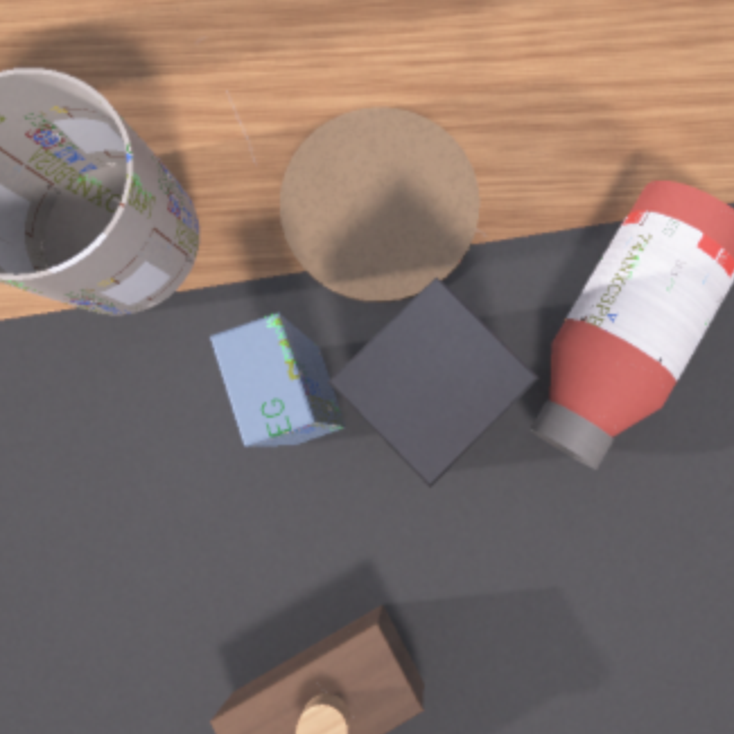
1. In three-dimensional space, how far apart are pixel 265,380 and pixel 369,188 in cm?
13.4
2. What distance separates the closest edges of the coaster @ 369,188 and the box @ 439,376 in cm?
1.4
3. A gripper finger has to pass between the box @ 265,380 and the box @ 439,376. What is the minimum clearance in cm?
0.8
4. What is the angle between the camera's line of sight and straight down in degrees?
6
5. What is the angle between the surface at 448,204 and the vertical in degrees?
90
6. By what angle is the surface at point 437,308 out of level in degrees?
0
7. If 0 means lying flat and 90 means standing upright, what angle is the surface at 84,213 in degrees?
0
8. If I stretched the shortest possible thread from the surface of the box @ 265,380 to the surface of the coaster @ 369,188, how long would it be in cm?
2.5
